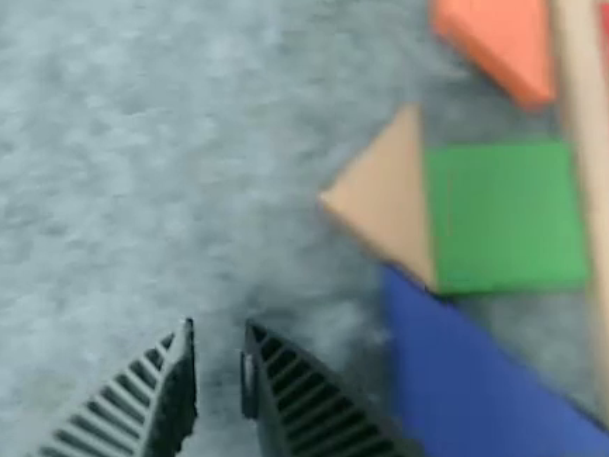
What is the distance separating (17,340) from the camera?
148mm

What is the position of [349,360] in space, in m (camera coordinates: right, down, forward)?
(0.011, 0.031, 0.150)

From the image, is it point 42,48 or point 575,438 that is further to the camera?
point 42,48

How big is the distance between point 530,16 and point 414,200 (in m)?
0.056

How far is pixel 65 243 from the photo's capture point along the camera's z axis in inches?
6.09

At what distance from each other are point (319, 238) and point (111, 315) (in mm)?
54

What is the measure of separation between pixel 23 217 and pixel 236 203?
0.177ft

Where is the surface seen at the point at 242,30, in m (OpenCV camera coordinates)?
(-0.017, -0.053, 0.172)

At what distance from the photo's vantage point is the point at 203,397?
0.479 feet

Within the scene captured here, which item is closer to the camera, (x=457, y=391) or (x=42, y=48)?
(x=457, y=391)

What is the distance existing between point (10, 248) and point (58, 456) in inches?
3.17

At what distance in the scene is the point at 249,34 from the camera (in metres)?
0.172

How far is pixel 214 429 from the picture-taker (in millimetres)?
144

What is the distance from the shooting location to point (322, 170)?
0.531 ft

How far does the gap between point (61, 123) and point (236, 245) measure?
0.186 feet

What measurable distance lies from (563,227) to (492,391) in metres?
0.041

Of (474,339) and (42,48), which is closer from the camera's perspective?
(474,339)

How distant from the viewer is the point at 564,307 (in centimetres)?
15.5

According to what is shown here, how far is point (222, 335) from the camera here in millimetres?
150

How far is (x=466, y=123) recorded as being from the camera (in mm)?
167

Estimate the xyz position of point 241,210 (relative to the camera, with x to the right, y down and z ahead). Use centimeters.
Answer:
(-1.6, -0.5, 15.8)
